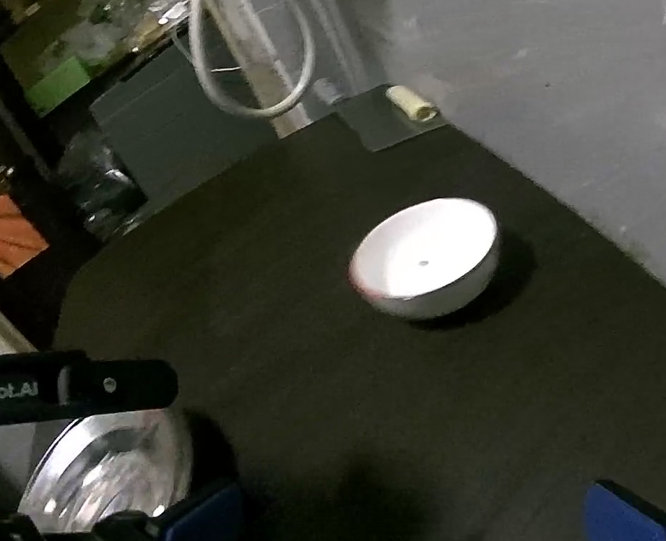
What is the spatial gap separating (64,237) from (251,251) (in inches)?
57.64

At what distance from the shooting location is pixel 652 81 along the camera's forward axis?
0.193 metres

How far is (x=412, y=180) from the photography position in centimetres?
44.3

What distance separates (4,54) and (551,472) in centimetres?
227.6

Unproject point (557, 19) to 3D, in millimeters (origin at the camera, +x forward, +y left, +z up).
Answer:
(241, -109, 135)

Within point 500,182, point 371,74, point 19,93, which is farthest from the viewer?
point 19,93

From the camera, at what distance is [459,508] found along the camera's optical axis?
0.700 ft

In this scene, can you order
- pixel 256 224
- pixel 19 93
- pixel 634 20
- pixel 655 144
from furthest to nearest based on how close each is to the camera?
pixel 19 93
pixel 256 224
pixel 655 144
pixel 634 20

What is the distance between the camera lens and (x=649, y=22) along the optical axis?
175mm

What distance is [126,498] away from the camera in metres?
0.297

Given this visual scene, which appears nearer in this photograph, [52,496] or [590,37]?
[590,37]

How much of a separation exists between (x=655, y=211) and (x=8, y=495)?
56.99 inches

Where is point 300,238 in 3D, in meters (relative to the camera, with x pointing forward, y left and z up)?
(0.451, 0.027, 0.027)

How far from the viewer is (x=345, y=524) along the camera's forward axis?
0.233 m

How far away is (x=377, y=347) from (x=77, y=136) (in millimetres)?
1902

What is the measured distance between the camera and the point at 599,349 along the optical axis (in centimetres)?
24.2

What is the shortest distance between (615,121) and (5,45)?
2208 mm

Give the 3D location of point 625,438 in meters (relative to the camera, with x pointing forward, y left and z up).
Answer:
(0.201, -0.127, -0.071)

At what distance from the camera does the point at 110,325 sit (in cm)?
50.4

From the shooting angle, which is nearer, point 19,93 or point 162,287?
point 162,287

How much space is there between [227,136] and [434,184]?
962 millimetres

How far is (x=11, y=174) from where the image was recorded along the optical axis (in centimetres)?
149.7

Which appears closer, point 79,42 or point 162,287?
point 162,287
